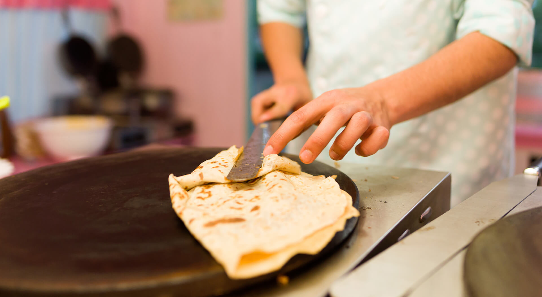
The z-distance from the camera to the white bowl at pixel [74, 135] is 145.6 centimetres.
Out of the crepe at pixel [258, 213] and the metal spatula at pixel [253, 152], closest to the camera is the crepe.
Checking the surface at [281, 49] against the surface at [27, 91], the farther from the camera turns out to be the surface at [27, 91].
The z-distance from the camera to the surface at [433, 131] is 111.9 centimetres.
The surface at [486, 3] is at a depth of 92.7 centimetres.
